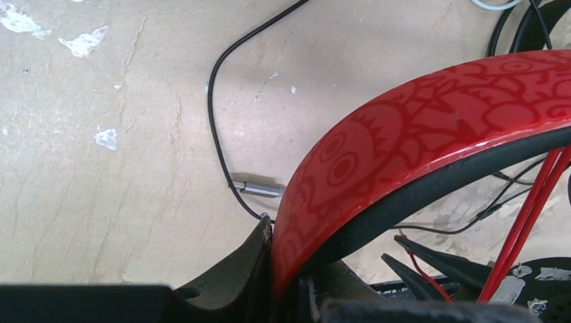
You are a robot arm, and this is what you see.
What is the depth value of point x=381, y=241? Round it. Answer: roughly 0.43 m
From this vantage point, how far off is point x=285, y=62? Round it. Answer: roughly 0.30 m
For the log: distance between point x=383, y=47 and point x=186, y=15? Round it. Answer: roughly 0.17 m
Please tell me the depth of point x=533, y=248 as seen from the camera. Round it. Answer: roughly 0.53 m
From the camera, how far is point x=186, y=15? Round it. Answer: roughly 0.27 m
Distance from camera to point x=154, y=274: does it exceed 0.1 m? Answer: yep
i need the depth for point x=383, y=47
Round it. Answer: roughly 0.32 m
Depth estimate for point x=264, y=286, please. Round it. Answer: roughly 0.10 m
